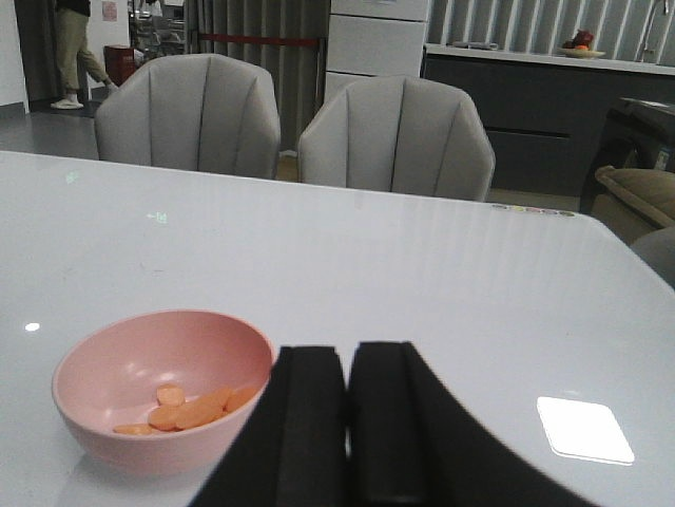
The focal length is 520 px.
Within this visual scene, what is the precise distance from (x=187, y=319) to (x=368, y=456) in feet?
1.112

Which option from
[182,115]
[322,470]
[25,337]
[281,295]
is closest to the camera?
[322,470]

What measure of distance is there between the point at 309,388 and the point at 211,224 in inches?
25.52

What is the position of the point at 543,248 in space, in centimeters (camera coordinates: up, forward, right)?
(-1.0, 73.4, 29.4)

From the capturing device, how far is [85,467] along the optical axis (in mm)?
329

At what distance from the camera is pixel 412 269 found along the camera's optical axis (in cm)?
63.8

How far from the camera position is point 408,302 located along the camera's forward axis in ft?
1.839

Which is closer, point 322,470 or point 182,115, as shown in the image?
point 322,470

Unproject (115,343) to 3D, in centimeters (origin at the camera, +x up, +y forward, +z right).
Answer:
(-7.3, 37.5, -15.7)

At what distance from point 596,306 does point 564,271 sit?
0.086 metres

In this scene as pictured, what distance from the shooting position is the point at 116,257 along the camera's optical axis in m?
0.604

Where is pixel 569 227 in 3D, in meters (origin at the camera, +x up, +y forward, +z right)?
(0.022, 0.826, 0.370)

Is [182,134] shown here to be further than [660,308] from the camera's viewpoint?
Yes

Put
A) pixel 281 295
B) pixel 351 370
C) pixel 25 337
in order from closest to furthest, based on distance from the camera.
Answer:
pixel 351 370, pixel 25 337, pixel 281 295

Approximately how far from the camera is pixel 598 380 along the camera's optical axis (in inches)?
18.04

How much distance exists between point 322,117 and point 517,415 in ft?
3.276

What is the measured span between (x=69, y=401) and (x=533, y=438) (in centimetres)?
32.0

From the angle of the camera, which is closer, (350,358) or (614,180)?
(350,358)

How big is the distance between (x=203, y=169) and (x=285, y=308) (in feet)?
3.293

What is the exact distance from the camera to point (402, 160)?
1.349 metres

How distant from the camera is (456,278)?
62.5cm

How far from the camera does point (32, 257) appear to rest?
0.590m

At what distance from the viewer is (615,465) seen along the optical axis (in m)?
0.366
